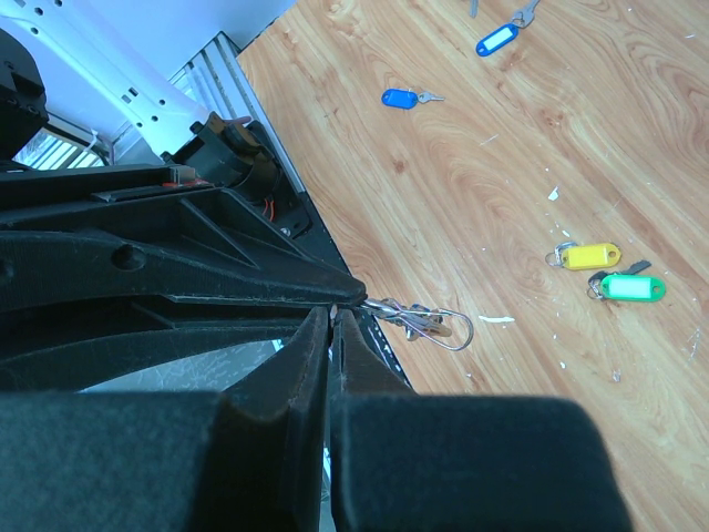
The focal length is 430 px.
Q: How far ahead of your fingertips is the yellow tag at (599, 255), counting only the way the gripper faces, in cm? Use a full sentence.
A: The fingertips would draw level with the yellow tag at (599, 255) after a forward move of 18.1 centimeters.
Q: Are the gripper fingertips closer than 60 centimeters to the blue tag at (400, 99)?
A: Yes.
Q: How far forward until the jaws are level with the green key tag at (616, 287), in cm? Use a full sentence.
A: The forward distance from the fingertips along the gripper's pointing direction to the green key tag at (616, 287) is 15.0 centimeters.
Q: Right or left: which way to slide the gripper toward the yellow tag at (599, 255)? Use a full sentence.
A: The yellow tag at (599, 255) is positioned to the gripper's right.
